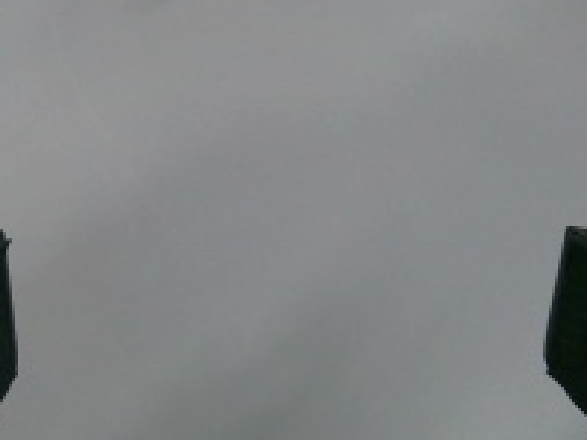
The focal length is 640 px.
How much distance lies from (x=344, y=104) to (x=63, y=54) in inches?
4.49

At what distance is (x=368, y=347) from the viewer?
6.97 inches

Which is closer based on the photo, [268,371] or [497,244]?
[268,371]

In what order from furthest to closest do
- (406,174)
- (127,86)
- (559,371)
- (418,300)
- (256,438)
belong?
(127,86) → (406,174) → (418,300) → (256,438) → (559,371)

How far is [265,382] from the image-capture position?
0.17 meters

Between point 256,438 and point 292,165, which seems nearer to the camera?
point 256,438

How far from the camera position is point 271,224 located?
0.657ft

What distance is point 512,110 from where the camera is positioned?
23.2cm

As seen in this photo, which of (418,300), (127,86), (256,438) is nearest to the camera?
(256,438)

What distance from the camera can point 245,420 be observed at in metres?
0.16

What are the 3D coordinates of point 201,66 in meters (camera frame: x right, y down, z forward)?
(-0.036, -0.059, 0.243)

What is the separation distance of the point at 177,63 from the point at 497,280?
140 mm

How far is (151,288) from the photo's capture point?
185 millimetres

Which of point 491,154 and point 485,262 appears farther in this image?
point 491,154

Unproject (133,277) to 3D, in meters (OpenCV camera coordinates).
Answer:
(-0.048, 0.017, 0.187)

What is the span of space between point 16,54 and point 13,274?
10.6cm

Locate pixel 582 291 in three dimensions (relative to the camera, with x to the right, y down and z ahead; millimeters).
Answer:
(40, 10, 96)

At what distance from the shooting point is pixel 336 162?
0.22 metres

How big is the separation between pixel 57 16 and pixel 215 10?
68 mm

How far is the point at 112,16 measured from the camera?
0.26 metres

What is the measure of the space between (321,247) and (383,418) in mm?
54

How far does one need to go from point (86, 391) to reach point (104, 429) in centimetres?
1.2

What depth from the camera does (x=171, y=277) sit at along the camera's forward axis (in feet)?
0.62
